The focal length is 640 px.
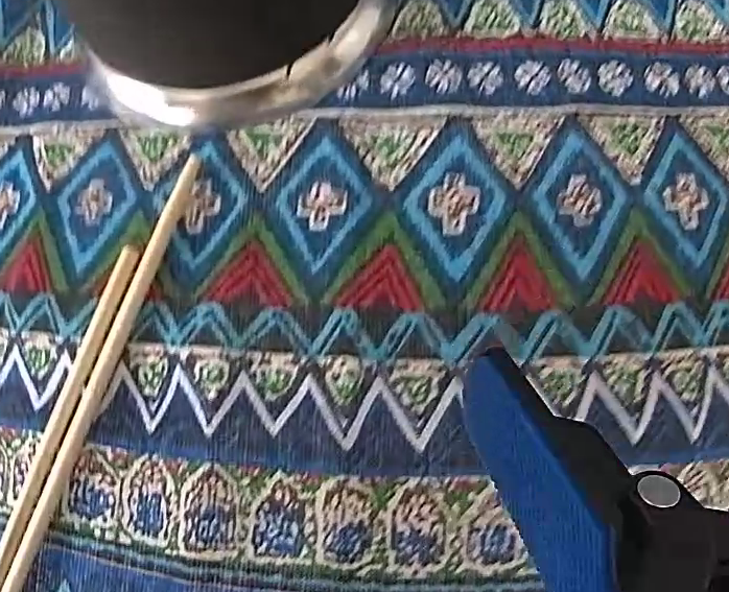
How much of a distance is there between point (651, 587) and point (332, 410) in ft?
0.348

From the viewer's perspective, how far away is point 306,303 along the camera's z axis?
17.4 cm

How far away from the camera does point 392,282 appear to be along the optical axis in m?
0.174

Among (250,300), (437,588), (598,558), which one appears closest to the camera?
(598,558)

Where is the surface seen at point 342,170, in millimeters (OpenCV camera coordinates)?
(-6, -36, 183)

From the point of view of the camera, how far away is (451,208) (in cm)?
17.8

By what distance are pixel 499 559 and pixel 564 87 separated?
0.442 feet

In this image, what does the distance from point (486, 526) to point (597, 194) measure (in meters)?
0.094

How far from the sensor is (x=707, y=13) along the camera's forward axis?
0.188 metres

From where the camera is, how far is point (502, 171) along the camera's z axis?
17.9 centimetres

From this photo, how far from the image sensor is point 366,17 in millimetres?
189

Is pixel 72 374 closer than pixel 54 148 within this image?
Yes

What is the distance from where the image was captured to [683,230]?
0.559 ft

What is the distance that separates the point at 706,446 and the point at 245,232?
0.475 ft

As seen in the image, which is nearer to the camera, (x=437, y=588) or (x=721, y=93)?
(x=437, y=588)

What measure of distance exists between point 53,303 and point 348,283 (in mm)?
89

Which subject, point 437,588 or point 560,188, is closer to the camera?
point 437,588

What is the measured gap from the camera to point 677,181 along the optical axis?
0.174 m

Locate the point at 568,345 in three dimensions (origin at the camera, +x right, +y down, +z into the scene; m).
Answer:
(0.055, 0.014, 0.165)

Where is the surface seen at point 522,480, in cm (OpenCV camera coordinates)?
(2.6, 3.0, 10.0)

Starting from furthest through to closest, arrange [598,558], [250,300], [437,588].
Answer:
[250,300] → [437,588] → [598,558]

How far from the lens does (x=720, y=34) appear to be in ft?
0.608

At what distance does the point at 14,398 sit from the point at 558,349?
0.155 metres
